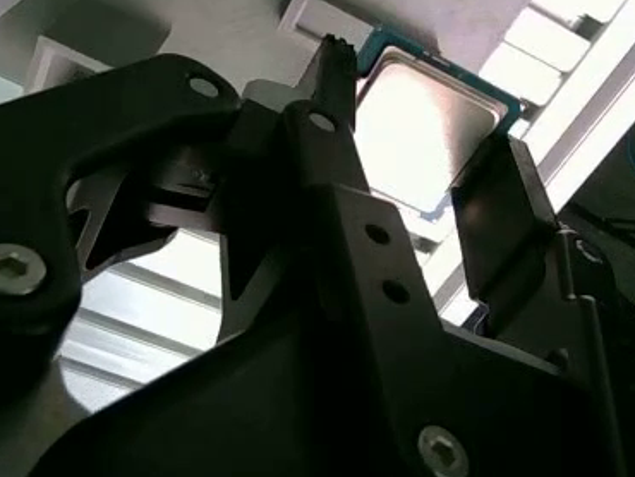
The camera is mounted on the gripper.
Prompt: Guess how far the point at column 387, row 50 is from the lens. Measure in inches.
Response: Estimated at 5.4 inches.

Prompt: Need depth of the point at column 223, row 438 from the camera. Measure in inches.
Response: Approximately 2.6 inches.

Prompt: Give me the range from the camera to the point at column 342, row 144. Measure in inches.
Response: Looks like 4.3 inches.

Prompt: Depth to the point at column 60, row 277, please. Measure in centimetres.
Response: Roughly 7.2 centimetres from the viewpoint.

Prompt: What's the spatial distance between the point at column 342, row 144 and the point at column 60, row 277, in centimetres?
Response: approx 5.2 centimetres

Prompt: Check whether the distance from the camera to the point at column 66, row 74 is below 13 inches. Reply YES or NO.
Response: YES

